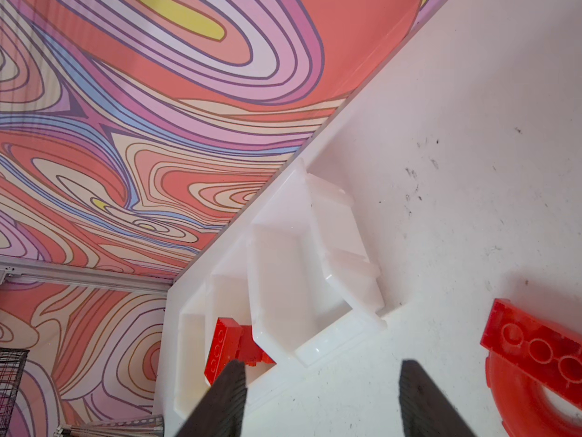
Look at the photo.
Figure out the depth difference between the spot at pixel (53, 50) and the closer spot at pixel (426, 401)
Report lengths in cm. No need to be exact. ~33 centimeters
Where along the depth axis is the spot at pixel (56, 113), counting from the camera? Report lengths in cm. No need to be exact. ~49 centimeters
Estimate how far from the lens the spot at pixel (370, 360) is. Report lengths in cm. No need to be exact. ~31 centimeters
